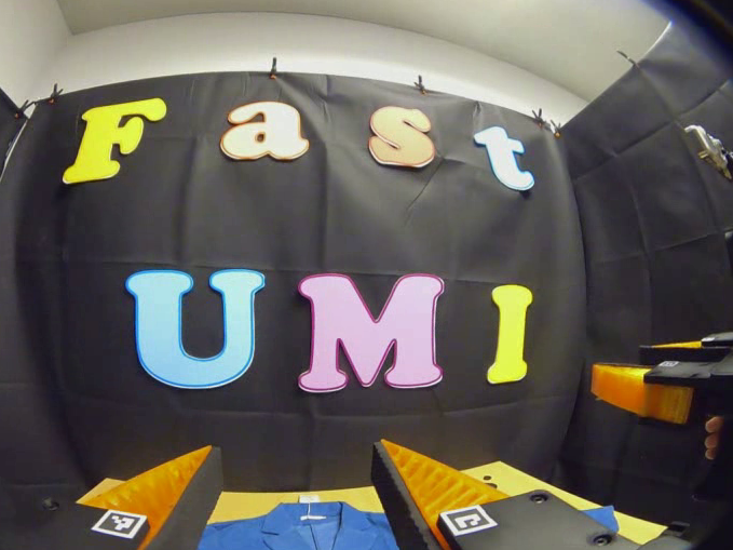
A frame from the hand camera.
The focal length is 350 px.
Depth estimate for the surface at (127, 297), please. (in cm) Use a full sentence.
From where the picture was taken, the surface at (127, 297) is about 68.5 centimetres away.

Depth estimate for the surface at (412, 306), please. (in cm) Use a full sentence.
From where the picture was taken, the surface at (412, 306) is about 87.5 centimetres away.

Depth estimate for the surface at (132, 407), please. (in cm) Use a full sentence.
From where the picture was taken, the surface at (132, 407) is about 64.0 centimetres away.

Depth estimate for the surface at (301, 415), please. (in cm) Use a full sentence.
From where the picture was taken, the surface at (301, 415) is about 76.7 centimetres away.

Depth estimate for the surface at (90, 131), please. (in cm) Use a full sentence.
From where the picture was taken, the surface at (90, 131) is about 73.3 centimetres away.

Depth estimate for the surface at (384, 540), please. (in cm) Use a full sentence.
From where the picture was taken, the surface at (384, 540) is about 42.4 centimetres away.

